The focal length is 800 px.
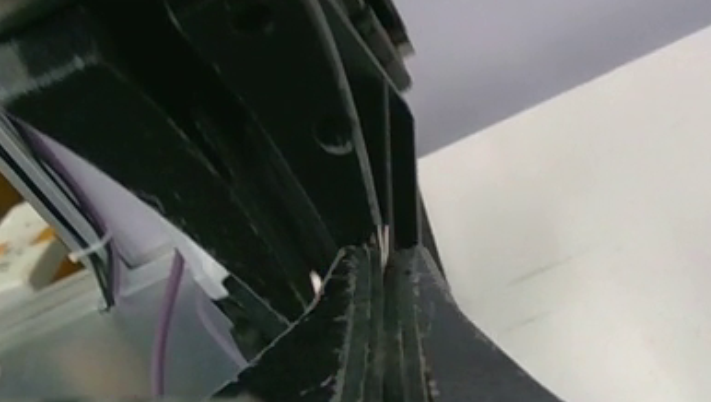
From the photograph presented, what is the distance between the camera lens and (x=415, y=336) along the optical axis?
97mm

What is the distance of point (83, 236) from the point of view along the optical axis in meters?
0.829

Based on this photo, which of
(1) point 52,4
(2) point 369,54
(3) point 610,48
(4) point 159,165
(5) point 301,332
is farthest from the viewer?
(3) point 610,48

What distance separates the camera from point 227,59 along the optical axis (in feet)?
0.448

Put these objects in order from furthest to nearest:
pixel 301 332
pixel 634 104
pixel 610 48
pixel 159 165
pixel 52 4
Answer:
1. pixel 610 48
2. pixel 634 104
3. pixel 159 165
4. pixel 52 4
5. pixel 301 332

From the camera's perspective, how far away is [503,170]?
0.691 m

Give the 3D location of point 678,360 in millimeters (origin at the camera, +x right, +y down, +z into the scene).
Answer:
(193, 95, 469)

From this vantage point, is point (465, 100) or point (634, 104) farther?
point (465, 100)

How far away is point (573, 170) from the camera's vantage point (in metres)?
0.646

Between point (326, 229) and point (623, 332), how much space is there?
0.386 m

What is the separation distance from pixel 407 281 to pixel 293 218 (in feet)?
0.181

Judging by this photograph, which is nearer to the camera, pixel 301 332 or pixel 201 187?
pixel 301 332

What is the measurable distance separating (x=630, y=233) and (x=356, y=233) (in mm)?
440

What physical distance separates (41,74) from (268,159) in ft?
0.151

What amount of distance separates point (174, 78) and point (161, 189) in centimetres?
2.5

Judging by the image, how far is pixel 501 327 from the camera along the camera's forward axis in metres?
0.556

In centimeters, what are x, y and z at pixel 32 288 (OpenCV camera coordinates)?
(-51.0, 13.7, 129.1)

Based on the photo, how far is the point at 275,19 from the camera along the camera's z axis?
133mm

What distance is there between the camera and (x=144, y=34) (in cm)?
13.8

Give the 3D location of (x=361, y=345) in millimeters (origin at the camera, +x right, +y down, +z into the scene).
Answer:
(1, 17, 95)

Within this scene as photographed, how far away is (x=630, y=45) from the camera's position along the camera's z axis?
774mm

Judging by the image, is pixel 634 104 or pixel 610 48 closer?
pixel 634 104

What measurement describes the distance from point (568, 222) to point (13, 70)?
0.519 m
